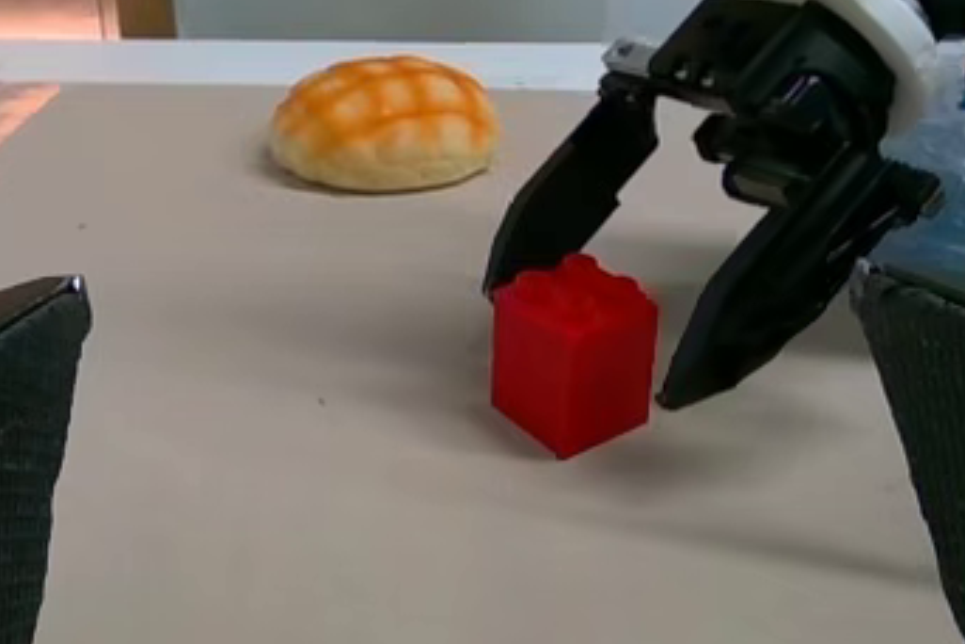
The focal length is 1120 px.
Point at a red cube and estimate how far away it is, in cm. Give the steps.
Position in the image: (574, 326)
Edge pixels: (574, 255), (574, 453)
Apparent size = 453 - 255 = 198 px
Actual size ≈ 5.0 cm
Distance from the camera = focal length · actual size / apparent size = 1120 · 5.0 / 198 = 28.3 cm
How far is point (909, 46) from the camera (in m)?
0.267
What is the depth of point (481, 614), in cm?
23.3
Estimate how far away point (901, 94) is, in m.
0.275
